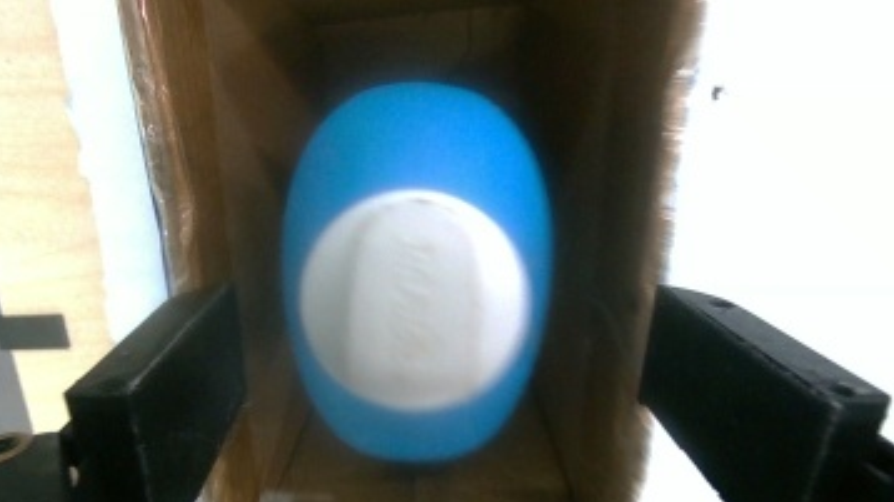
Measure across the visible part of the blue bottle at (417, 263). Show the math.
Physical span ≈ 8.2 cm
Opposite edges: (417, 83), (417, 460)
Span in the image = 460 − 83 = 377 px
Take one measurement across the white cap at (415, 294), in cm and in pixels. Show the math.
Physical span ≈ 4.5 cm
Opposite edges: (415, 191), (415, 408)
Span in the image = 408 − 191 = 217 px
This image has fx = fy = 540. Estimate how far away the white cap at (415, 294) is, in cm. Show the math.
Distance from the camera = focal length × physical span / span in the image = 540 × 4.5 / 217 = 11.2 cm
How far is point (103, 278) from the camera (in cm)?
30.9
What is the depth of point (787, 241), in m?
0.257
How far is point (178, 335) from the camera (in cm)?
8.0
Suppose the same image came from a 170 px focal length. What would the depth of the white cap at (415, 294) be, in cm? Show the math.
Distance from the camera = focal length × physical span / span in the image = 170 × 4.5 / 217 = 3.5 cm
